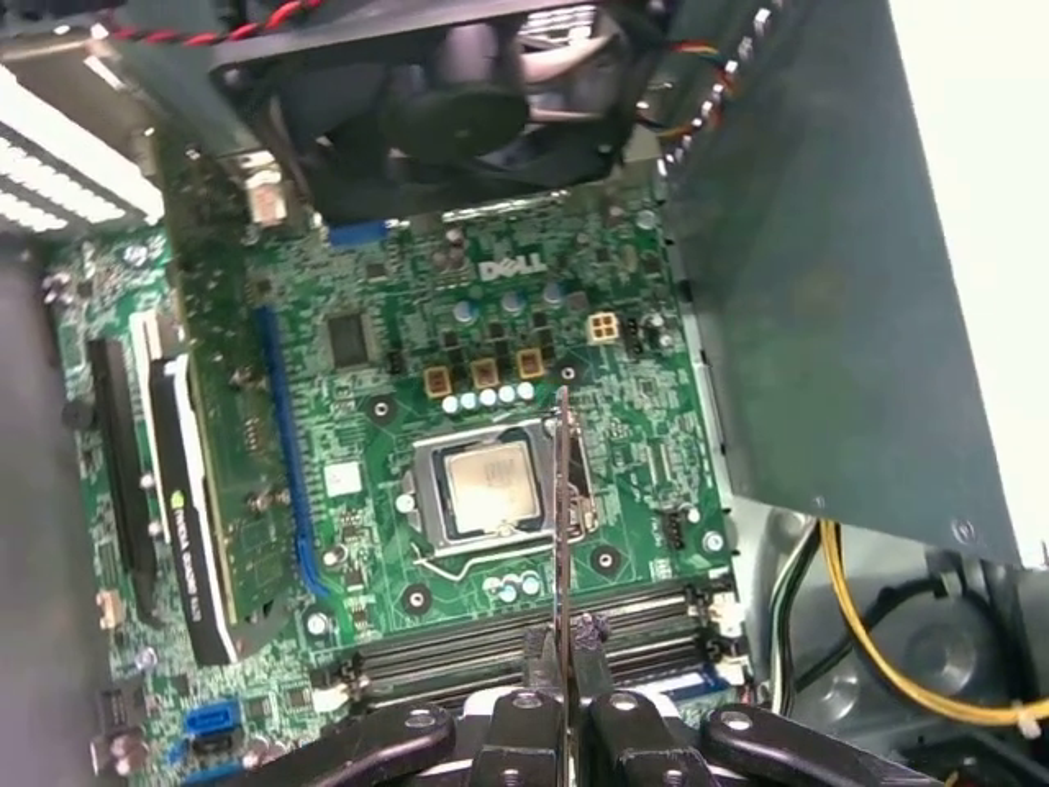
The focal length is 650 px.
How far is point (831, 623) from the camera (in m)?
0.269
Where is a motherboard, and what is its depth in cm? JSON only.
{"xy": [312, 413], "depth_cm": 25.6}
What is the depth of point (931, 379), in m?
0.133
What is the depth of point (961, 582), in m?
0.270
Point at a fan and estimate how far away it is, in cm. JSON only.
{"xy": [390, 118], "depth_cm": 15.7}
